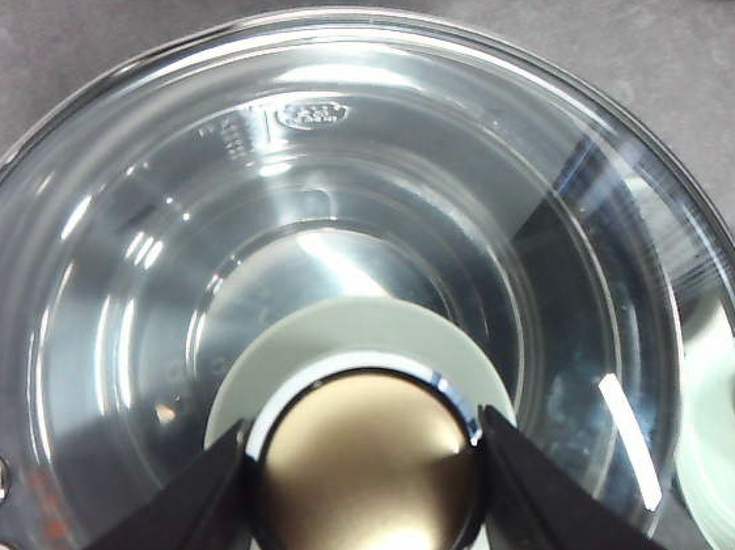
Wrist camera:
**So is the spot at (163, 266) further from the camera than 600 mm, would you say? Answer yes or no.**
No.

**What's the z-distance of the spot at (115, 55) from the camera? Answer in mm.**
335

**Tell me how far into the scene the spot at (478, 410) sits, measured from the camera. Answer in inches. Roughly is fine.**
5

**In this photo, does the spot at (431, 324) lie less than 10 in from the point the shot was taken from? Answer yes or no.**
Yes.

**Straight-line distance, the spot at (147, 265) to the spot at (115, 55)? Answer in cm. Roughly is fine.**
15

